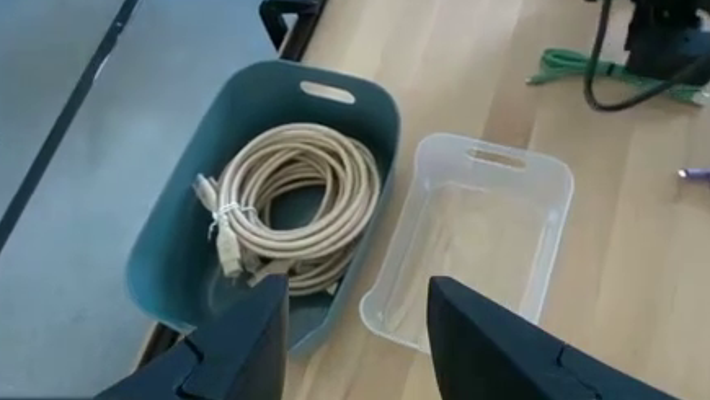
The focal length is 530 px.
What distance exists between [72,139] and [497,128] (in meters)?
1.725

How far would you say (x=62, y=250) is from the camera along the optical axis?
1.642 m

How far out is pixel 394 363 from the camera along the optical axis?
19.89 inches

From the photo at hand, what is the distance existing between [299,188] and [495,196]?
0.207m

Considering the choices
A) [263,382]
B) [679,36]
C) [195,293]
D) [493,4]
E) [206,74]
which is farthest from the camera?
[206,74]

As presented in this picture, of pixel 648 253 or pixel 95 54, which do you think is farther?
pixel 95 54

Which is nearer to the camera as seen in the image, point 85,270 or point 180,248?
point 180,248

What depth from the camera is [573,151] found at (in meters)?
0.564

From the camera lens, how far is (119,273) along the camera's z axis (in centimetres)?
156.8

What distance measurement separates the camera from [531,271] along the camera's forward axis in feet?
1.712

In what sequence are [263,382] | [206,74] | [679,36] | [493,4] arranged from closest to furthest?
[263,382], [679,36], [493,4], [206,74]

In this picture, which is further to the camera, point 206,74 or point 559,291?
point 206,74

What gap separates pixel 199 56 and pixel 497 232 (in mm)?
1625

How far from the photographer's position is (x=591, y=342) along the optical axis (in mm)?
486

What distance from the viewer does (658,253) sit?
0.508 m

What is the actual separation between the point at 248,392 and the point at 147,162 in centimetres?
180.5

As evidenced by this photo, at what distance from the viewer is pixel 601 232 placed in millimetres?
525

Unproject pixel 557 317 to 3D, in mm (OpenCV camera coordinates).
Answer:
(184, 108, 500)

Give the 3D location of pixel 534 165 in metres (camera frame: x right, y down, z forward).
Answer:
(0.164, -0.032, 0.506)

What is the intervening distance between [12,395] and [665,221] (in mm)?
1706

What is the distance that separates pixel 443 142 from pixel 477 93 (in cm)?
12.2

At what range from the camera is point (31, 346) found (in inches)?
59.75

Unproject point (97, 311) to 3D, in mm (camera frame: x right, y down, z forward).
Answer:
(-784, 337, 1529)
